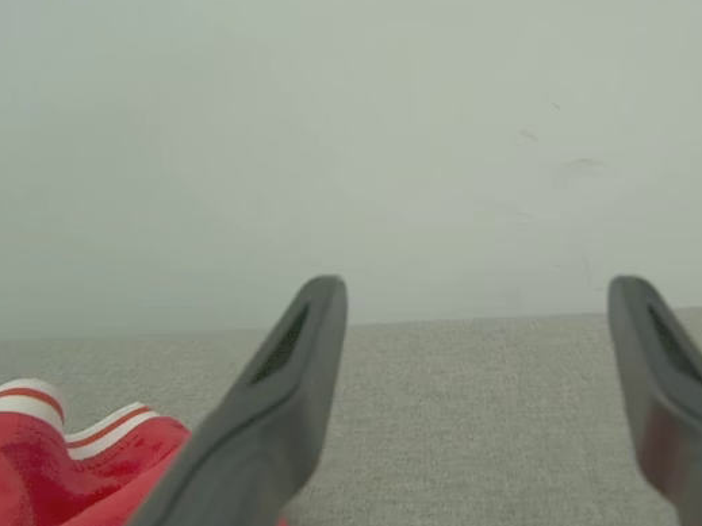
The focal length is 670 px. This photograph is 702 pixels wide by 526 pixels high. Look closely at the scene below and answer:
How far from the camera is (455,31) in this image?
1.760 ft

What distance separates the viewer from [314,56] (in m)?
0.561

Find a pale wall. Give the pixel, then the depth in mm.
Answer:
[419,50], 547 mm

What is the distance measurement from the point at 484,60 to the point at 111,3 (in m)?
0.307

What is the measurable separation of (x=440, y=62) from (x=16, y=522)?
442 millimetres

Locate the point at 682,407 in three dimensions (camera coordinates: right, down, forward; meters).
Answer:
(0.040, 0.018, 0.074)

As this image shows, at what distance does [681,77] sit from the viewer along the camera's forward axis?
52.0 cm

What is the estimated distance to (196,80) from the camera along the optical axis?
583mm

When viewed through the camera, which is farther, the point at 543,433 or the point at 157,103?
the point at 157,103

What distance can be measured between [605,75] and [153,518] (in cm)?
54.6

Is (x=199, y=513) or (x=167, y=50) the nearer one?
(x=199, y=513)

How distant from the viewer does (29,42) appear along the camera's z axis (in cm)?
59.1

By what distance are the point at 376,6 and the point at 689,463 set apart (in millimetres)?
523

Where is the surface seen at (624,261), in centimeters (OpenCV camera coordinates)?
(25.5, -0.2, 58.6)

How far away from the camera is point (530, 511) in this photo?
0.923 feet

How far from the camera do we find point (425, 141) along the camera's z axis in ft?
1.885

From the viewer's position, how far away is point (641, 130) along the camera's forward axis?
0.542 meters

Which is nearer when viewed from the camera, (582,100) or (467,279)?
(582,100)
